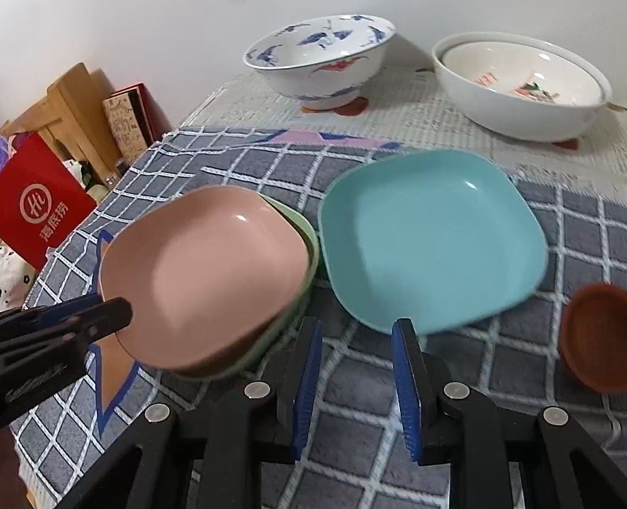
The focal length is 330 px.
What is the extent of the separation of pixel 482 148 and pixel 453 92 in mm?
60

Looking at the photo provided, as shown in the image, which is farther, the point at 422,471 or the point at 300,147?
the point at 300,147

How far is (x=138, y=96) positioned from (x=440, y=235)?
727mm

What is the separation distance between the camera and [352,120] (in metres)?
0.339

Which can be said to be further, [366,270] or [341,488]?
[366,270]

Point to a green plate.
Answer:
(307, 238)

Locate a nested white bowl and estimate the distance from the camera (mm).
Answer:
(521,88), 300 mm

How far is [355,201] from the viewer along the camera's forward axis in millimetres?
250

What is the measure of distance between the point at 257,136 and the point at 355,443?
0.315m

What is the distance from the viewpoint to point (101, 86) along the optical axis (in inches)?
25.39

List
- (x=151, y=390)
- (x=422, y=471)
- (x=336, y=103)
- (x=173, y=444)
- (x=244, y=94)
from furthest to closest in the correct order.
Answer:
(x=244, y=94)
(x=336, y=103)
(x=151, y=390)
(x=422, y=471)
(x=173, y=444)

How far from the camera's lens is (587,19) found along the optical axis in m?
0.219

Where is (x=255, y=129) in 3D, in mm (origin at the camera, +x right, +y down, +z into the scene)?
(-71, -145, 366)

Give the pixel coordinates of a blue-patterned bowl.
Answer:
(320,58)

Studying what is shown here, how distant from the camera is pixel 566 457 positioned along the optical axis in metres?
0.043

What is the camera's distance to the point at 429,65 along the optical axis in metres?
0.385

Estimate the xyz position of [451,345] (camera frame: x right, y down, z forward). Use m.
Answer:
(0.081, 0.055, 0.180)

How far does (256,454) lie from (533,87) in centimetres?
43.5

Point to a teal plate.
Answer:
(431, 238)

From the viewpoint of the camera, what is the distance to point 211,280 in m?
0.234

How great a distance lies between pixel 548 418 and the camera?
0.056 meters

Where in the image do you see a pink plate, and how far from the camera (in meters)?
(204, 275), 0.236 meters
